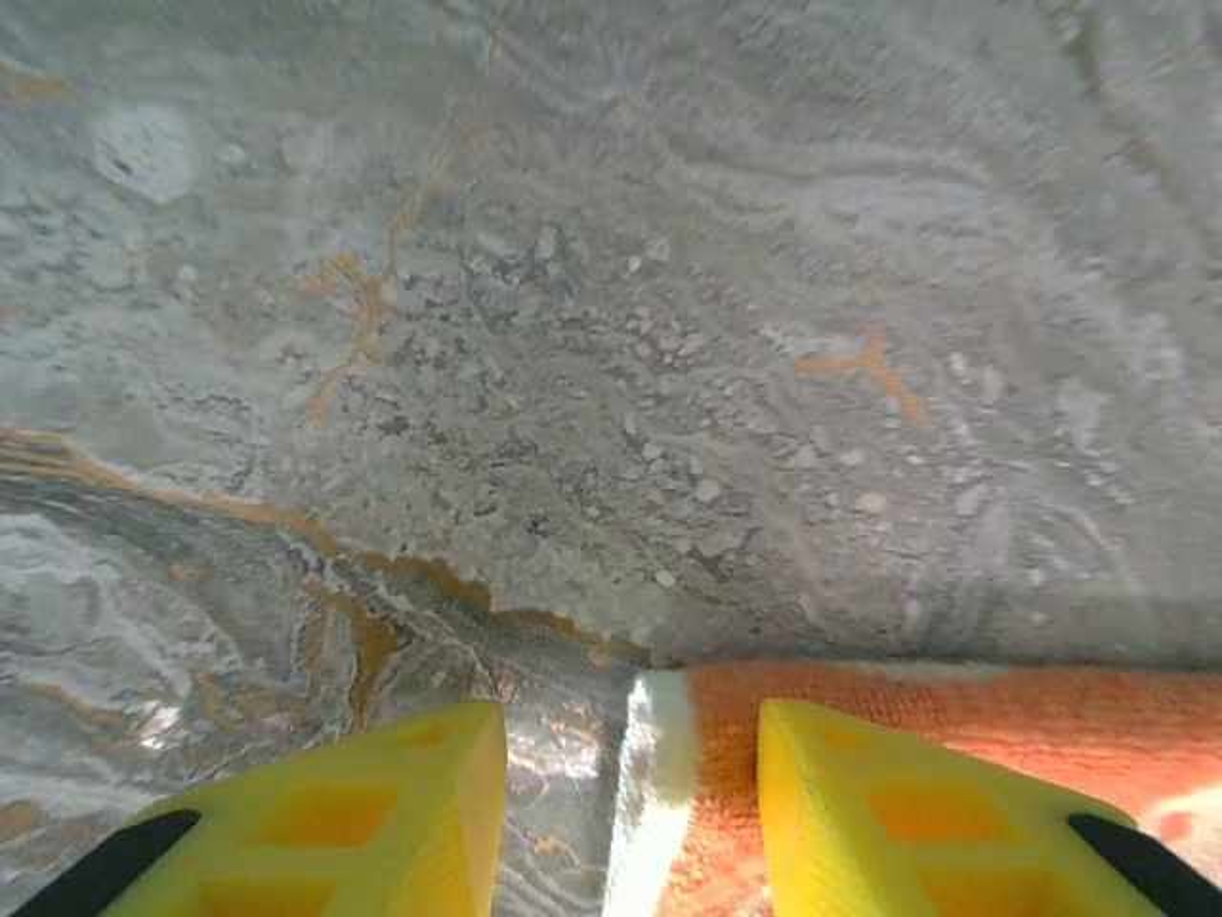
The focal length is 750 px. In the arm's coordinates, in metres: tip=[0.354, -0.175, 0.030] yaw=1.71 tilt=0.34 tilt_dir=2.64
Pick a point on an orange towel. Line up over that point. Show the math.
Orange towel: pixel (1131, 740)
Going straight down, the gripper lands at: (616, 705)
Error right in the picture ~ 0.074 m
Error up in the picture ~ -0.009 m
Picture right, in the arm's axes = (cos(yaw), sin(yaw)) = (cos(1.71), sin(1.71)) = (-0.139, 0.990)
Picture up, in the arm's axes = (-sin(yaw), cos(yaw)) = (-0.990, -0.139)
Move = error right * picture right + error up * picture up = 0.074 * (-0.139, 0.990) + (-0.009) * (-0.990, -0.139) = (-0.001, 0.075) m
New position = tip + move = (0.354, -0.175) + (-0.001, 0.075) = (0.353, -0.100) m
Length of the move = sqrt((-0.001)**2 + 0.075**2) = 0.075 m
Lined up before the move (within 0.02 m)? 0.075 >= 0.02, so no
